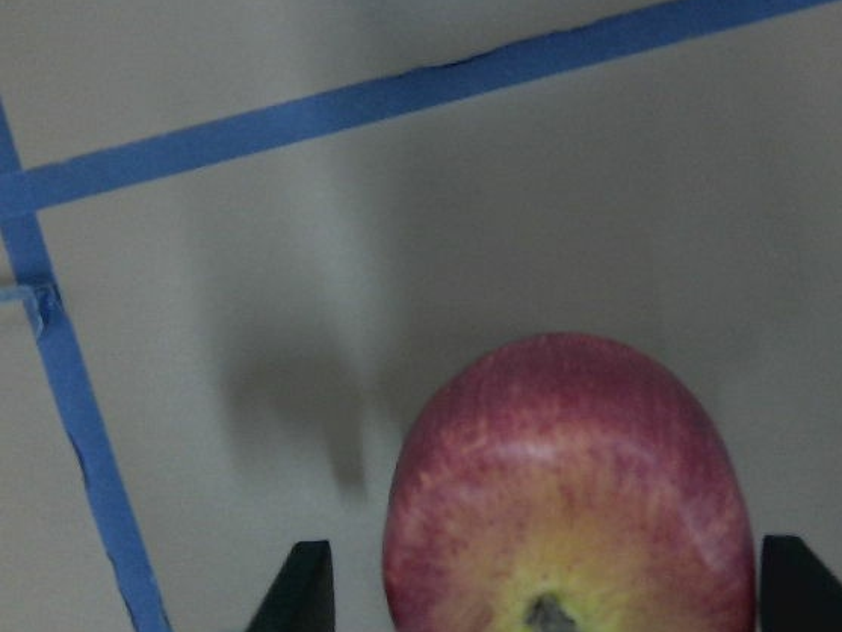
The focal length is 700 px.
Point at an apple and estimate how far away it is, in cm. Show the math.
Position in the image: (569, 505)
Endpoints: (390, 498), (742, 498)
Apparent size = 742 - 390 = 352 px
Actual size: about 7.0 cm
Distance = focal length * actual size / apparent size = 700 * 7.0 / 352 = 13.9 cm
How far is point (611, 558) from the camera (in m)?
0.13
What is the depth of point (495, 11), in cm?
17.1
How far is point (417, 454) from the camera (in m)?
0.14
